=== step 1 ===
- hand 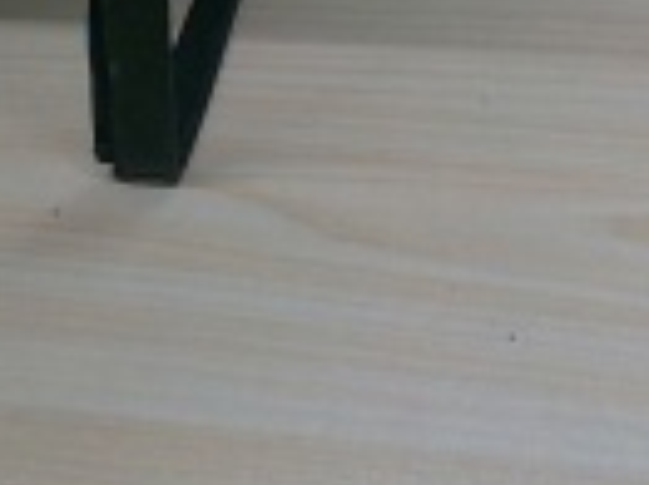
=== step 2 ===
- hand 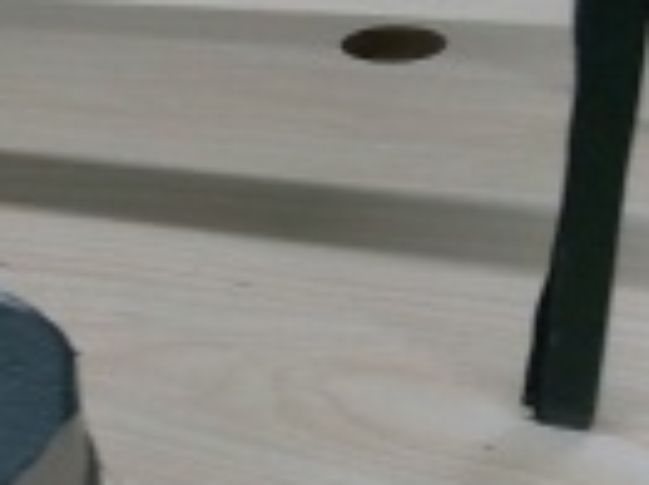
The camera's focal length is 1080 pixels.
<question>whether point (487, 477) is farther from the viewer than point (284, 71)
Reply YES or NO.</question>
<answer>NO</answer>
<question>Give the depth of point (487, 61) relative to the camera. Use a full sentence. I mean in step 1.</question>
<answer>Measured from the camera, point (487, 61) is 0.276m away.</answer>
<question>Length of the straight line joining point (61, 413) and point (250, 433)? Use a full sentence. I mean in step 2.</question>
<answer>Measured in 3D, the distance from point (61, 413) to point (250, 433) is 0.161m.</answer>
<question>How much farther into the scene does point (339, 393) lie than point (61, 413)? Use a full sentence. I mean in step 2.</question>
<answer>Measured from the camera, point (339, 393) sits behind point (61, 413) by 0.172m.</answer>
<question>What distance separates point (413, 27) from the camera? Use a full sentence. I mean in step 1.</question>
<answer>Point (413, 27) has a depth from the camera of 0.290m.</answer>
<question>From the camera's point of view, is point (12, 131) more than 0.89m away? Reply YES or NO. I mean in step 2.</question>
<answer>NO</answer>
